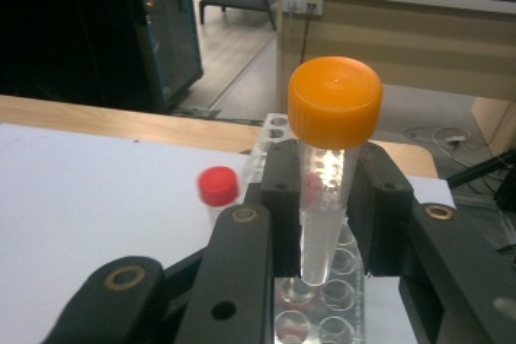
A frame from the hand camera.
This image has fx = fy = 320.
<question>If this photo were rotated 180 degrees, would the red cap @ (x=218, y=187) end up to the left or right of the orange-capped tube @ (x=333, y=86)? Answer in JSON.</question>
<answer>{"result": "right"}</answer>
<question>A time-of-flight sensor at the camera times light round trips. Which gives the shorter round trip: the orange-capped tube @ (x=333, y=86) or the red cap @ (x=218, y=187)? Answer in JSON.</question>
<answer>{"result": "the orange-capped tube"}</answer>
<question>In a photo editor, should I drag the red cap @ (x=218, y=187) left or right to bring it horizontally closer to the orange-capped tube @ (x=333, y=86)? Answer in JSON.</question>
<answer>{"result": "right"}</answer>
<question>If the camera's view of one object were obstructed by the other after lining them up, which would be doing the obstructing, the orange-capped tube @ (x=333, y=86) or the red cap @ (x=218, y=187)? Answer in JSON.</question>
<answer>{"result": "the orange-capped tube"}</answer>
